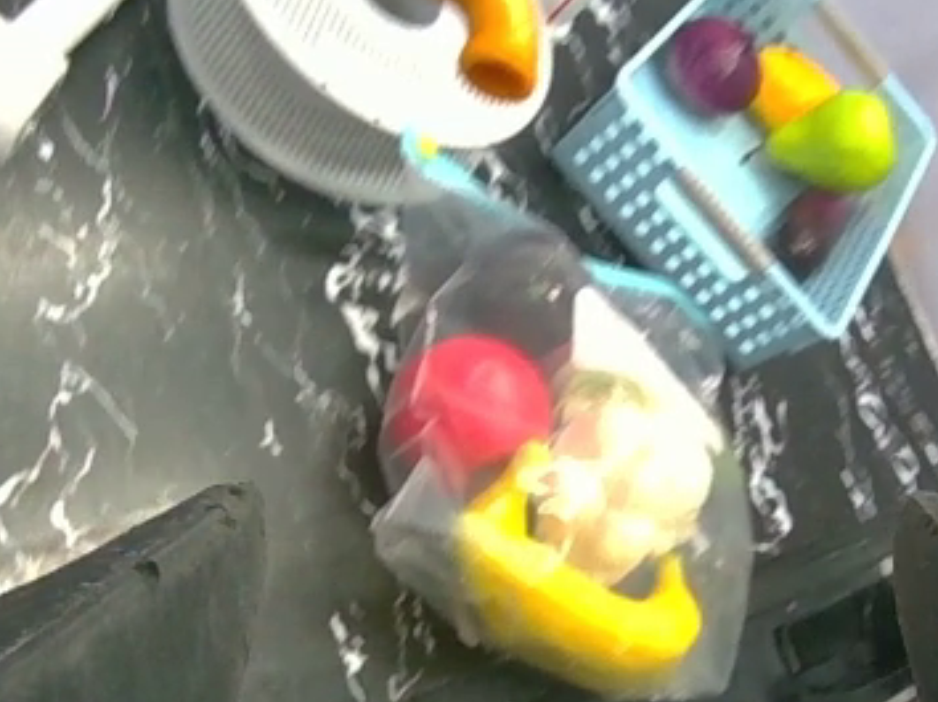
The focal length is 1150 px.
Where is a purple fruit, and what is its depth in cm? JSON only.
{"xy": [708, 51], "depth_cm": 80.7}
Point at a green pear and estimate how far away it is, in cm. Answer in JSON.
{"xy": [833, 147], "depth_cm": 82.3}
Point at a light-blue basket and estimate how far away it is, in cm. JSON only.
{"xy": [639, 139], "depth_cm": 68.0}
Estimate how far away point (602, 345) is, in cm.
54.3
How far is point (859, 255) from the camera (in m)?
0.791
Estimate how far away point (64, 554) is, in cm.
45.2
